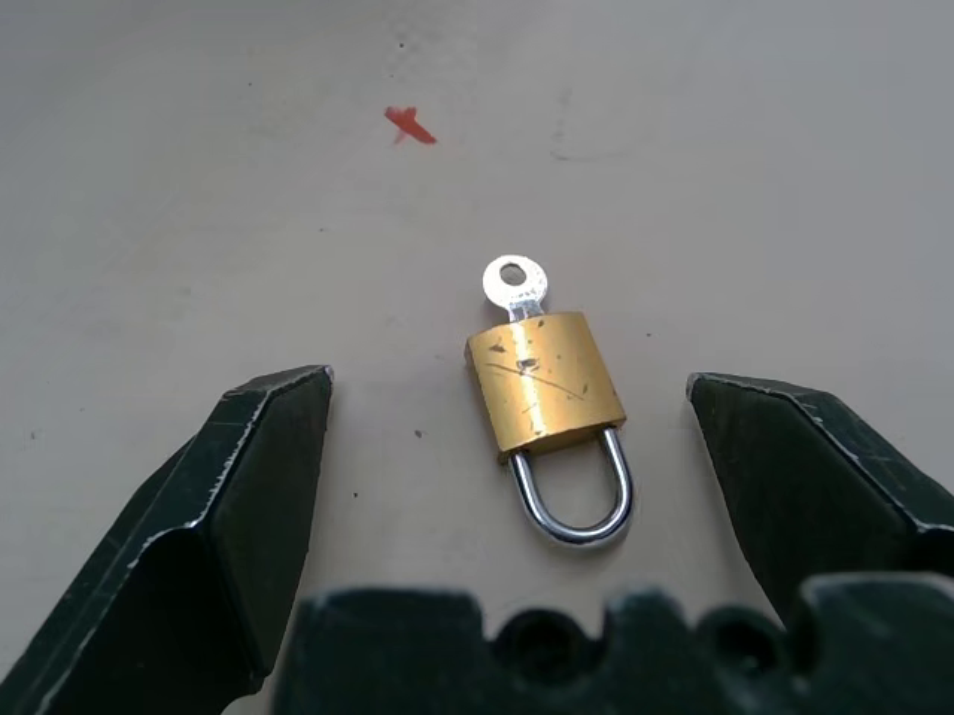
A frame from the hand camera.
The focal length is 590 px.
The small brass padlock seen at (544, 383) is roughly 2.2 cm across.
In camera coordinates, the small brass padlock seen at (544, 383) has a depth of 10.0 cm.
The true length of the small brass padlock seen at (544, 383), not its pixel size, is 5.5 cm.
